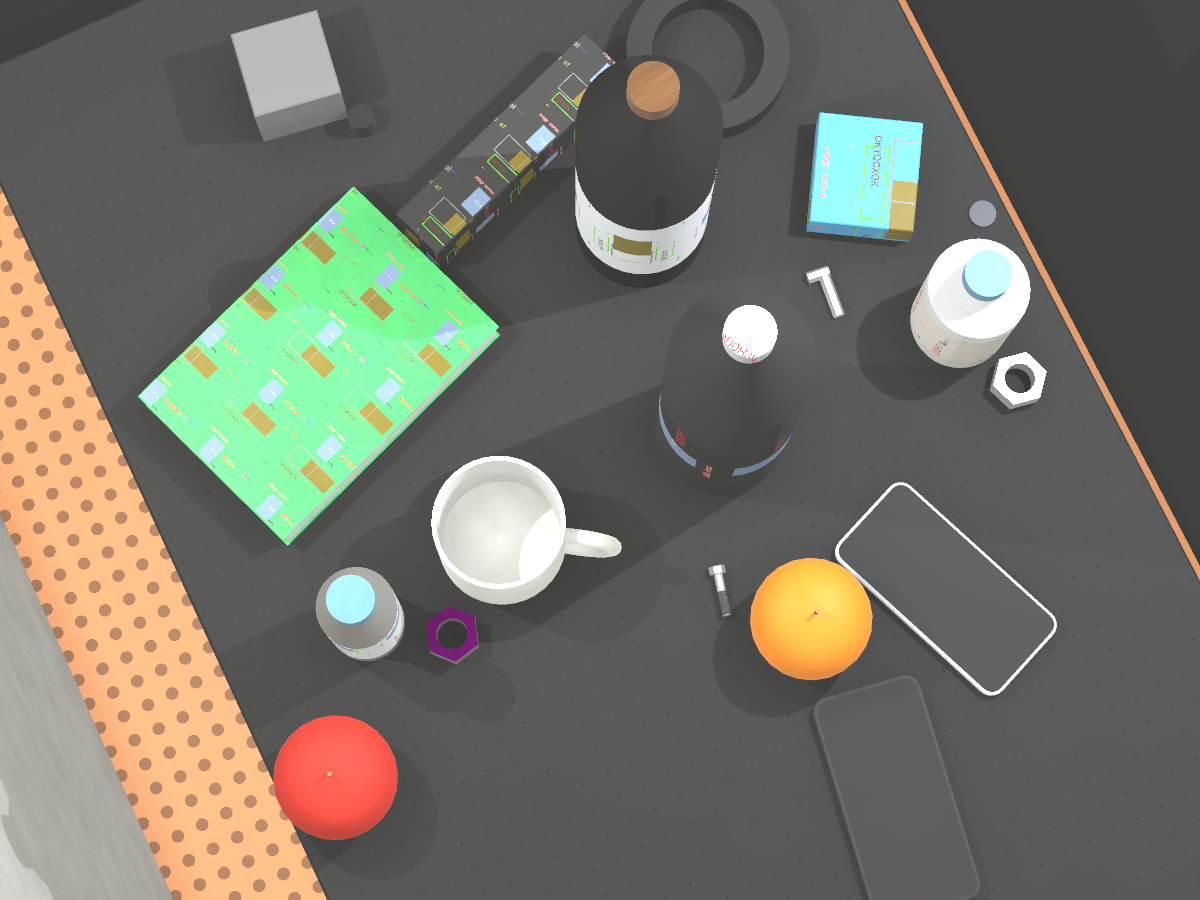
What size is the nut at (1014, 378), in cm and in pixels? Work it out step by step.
Physical size: about 3.6 cm
Opposite edges: (998, 362), (1037, 399)
Apparent size = sqrt((1037 - 998)^2 + (399 - 362)^2) = 54 px
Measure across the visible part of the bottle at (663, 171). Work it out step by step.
Physical size: about 8.5 cm
Opposite edges: (576, 170), (715, 172)
Apparent size = sqrt((715 - 576)^2 + (172 - 170)^2) = 139 px
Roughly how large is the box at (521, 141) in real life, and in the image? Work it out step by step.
Physical size: about 18.0 cm
Opposite edges: (415, 244), (609, 58)
Apparent size = sqrt((609 - 415)^2 + (244 - 58)^2) = 269 px
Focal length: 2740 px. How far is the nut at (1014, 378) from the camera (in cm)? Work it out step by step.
Distance = focal length * physical size / apparent size = 2740 * 3.6 / 54 = 182.7 cm
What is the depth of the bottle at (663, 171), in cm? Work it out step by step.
Distance = focal length * physical size / apparent size = 2740 * 8.5 / 139 = 167.6 cm
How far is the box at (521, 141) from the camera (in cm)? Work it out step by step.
Distance = focal length * physical size / apparent size = 2740 * 18.0 / 269 = 183.3 cm
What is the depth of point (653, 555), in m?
1.816
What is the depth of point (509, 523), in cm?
181.4
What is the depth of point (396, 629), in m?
1.749
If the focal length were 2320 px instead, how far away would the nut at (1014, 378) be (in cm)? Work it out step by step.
Distance = focal length * physical size / apparent size = 2320 * 3.6 / 54 = 154.7 cm
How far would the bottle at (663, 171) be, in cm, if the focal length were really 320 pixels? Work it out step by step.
Distance = focal length * physical size / apparent size = 320 * 8.5 / 139 = 19.6 cm
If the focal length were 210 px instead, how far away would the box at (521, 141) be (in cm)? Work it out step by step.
Distance = focal length * physical size / apparent size = 210 * 18.0 / 269 = 14.1 cm
